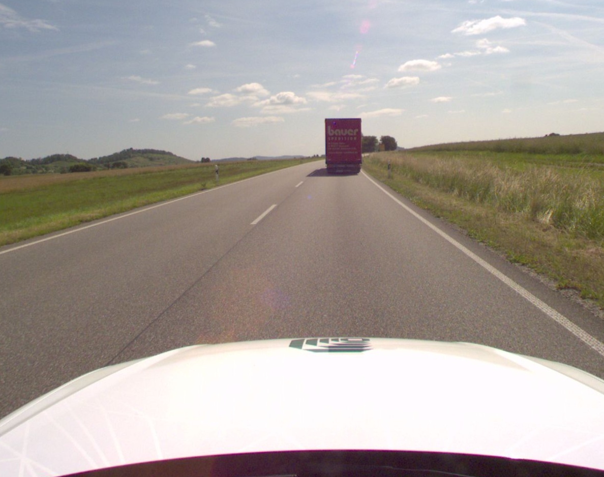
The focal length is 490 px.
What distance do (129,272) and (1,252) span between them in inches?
133

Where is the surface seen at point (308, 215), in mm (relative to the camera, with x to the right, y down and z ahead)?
(184, -588, 12203)

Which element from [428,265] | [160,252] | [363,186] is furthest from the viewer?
[363,186]

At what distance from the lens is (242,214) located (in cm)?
1279

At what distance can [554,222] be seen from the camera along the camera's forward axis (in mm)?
9697

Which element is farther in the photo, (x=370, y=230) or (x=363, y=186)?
(x=363, y=186)

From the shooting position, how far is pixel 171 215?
13.1m

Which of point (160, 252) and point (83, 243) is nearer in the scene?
point (160, 252)

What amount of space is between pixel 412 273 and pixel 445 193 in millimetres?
11964

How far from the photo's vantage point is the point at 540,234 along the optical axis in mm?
8767

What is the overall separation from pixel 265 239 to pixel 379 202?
6806 millimetres

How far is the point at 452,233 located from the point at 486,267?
2.75 metres

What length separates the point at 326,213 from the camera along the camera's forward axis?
12.6 metres

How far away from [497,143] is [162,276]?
4017 centimetres

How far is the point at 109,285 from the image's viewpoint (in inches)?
243

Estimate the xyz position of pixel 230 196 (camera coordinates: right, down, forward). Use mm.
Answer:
(-2654, -1591, 18565)

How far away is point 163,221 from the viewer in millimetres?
11893

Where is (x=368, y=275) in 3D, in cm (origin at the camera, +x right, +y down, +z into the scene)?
(84, 43, 627)

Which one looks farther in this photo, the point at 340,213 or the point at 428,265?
the point at 340,213

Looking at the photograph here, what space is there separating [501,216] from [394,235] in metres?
3.49

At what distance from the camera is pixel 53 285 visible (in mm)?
6414

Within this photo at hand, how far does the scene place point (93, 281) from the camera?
6.37 metres

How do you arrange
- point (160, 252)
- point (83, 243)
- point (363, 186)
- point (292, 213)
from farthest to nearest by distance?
point (363, 186) > point (292, 213) > point (83, 243) > point (160, 252)
